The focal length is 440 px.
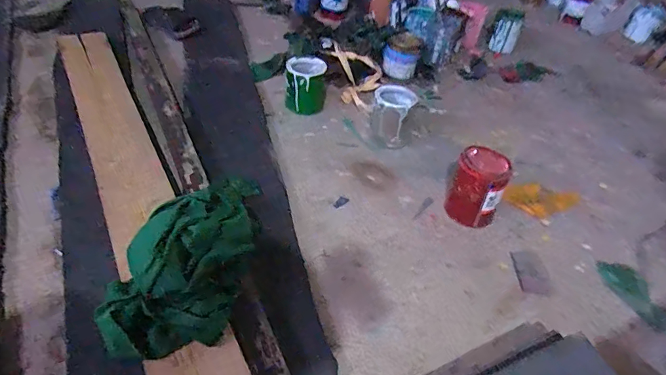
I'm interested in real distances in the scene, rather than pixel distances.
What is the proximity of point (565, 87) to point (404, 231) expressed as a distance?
96.3 centimetres

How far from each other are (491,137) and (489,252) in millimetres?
446

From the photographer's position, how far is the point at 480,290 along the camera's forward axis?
2.722ft

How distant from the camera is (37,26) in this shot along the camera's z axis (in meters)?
1.221

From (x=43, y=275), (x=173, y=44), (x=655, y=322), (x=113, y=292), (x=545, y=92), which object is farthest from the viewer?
(x=545, y=92)

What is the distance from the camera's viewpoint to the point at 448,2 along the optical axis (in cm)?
148.2

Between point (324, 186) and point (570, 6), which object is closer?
point (324, 186)

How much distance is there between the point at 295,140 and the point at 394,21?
721 millimetres

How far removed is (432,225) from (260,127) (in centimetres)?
48.1

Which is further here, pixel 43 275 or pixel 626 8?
pixel 626 8

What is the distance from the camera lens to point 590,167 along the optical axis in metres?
1.174

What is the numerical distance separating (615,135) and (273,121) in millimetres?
1029

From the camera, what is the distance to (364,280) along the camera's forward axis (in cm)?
82.1

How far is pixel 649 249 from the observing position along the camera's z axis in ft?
3.073

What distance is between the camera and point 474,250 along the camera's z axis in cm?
89.7

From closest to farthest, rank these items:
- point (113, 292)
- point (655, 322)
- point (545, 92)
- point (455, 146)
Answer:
1. point (113, 292)
2. point (655, 322)
3. point (455, 146)
4. point (545, 92)

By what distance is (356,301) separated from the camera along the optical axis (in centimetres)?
78.1

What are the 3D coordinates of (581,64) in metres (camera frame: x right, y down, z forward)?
(0.910, -0.449, 1.591)

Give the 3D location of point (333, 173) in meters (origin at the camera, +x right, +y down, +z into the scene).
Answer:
(0.002, -0.033, 1.030)

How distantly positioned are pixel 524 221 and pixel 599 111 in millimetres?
697

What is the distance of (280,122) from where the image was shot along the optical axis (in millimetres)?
1174

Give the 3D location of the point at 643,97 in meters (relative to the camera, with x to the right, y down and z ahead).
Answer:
(1.051, -0.305, 1.474)
